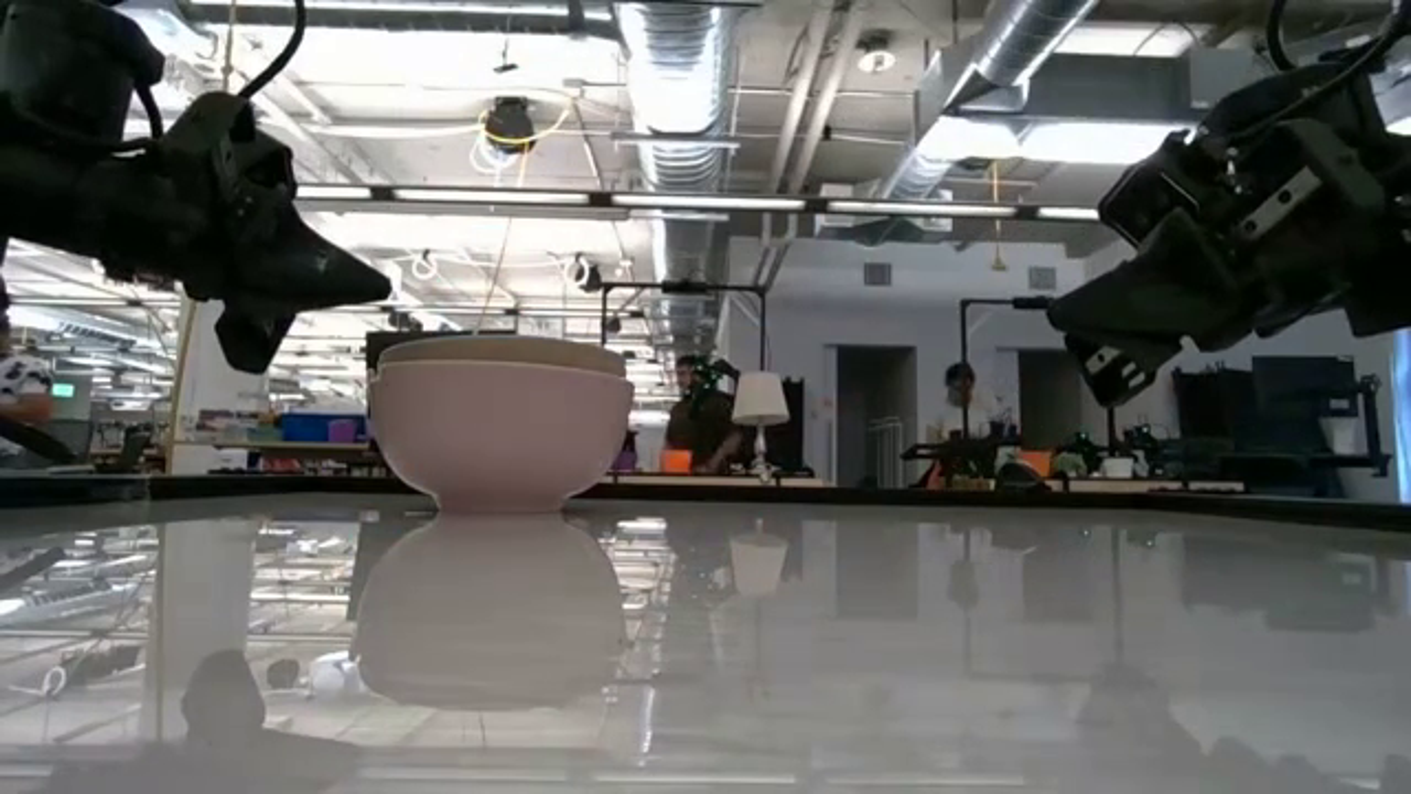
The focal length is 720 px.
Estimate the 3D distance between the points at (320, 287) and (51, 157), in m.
0.142
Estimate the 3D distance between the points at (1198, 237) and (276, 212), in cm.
49.2
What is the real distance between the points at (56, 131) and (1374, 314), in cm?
74.8
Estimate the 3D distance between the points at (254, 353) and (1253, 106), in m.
0.614
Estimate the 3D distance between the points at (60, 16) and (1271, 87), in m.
0.661
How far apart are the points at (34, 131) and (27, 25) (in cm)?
5.7
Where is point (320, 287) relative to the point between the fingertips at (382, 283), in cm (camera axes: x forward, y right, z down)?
-1.2, -3.1, 0.5
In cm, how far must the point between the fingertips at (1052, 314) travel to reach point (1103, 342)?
3.6
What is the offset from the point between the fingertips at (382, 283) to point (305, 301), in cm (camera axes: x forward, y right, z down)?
-1.3, -4.1, 1.3
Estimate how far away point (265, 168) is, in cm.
45.2
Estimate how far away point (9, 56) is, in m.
0.397
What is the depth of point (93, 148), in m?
0.420
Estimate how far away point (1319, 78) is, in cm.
38.6
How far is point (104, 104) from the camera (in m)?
0.400
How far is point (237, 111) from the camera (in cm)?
36.3
